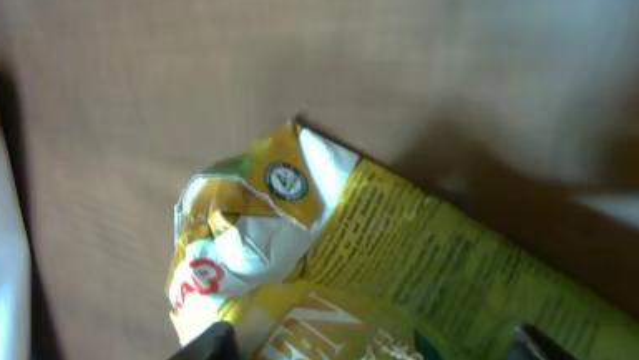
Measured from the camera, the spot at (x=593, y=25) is 4 in away.
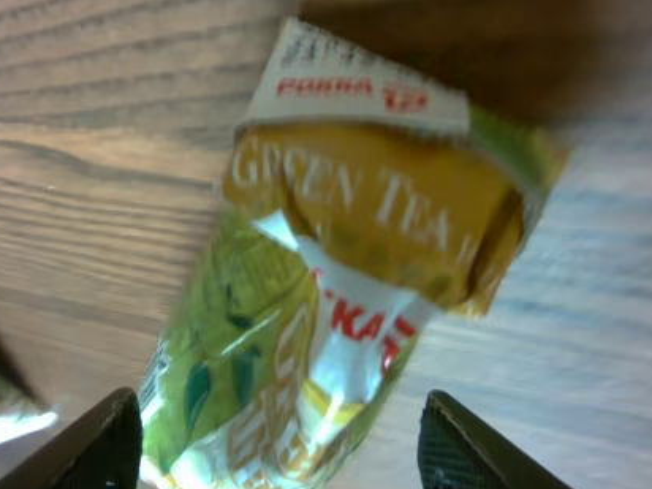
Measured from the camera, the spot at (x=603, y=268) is 4 in away.
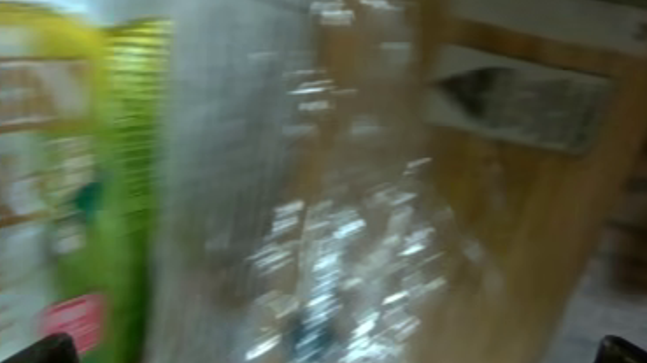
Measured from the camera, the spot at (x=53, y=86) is 4 in away.
